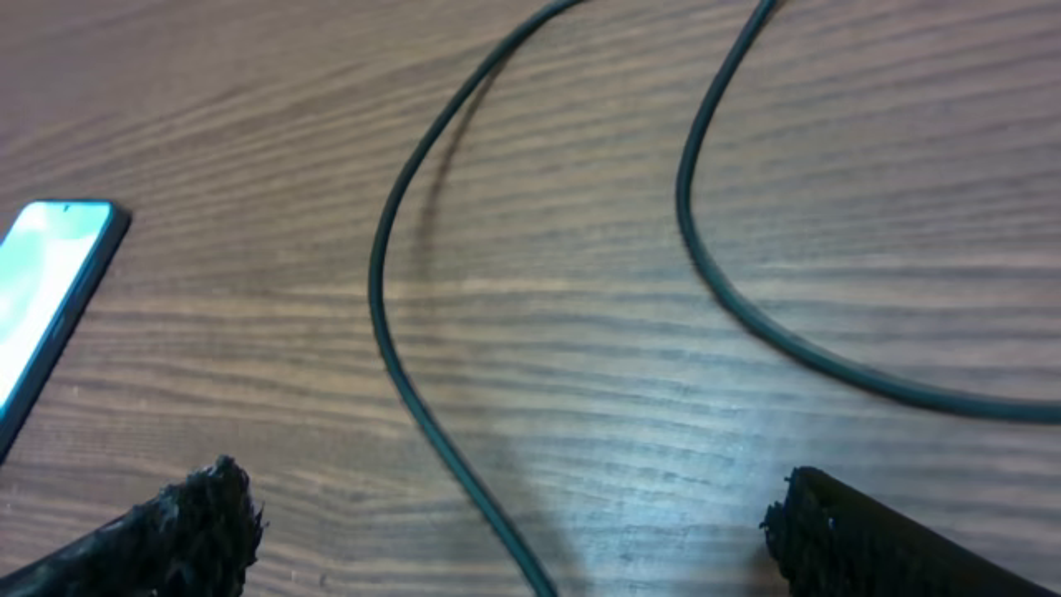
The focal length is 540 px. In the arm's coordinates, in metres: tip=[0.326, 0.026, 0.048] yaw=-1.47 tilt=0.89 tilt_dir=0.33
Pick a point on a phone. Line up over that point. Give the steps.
Phone: pixel (63, 234)
Where the gripper would land: (583, 511)
Error right in the image ≈ -0.249 m
Error up in the image ≈ 0.125 m
Image right, in the arm's axes = (cos(yaw), sin(yaw)) = (cos(-1.47), sin(-1.47)) = (0.101, -0.995)
Image up, in the arm's axes = (-sin(yaw), cos(yaw)) = (0.995, 0.101)
Move = error right · image right + error up · image up = -0.249 · (0.101, -0.995) + 0.125 · (0.995, 0.101) = (0.099, 0.260) m
Target = tip + move = (0.326, 0.026) + (0.099, 0.260) = (0.425, 0.286) m
Distance to move = √(0.099² + 0.260²) = 0.278 m
Lined up before the move (within 0.02 m)? 0.278 ≥ 0.02, so no
